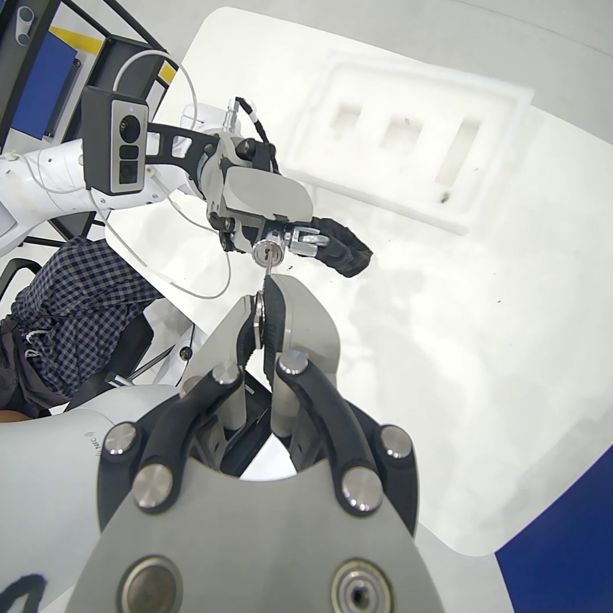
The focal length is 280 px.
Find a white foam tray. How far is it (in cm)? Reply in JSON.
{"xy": [494, 115], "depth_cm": 36.0}
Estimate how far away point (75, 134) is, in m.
1.087
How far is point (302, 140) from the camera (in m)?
0.468
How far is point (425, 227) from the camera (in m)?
0.426
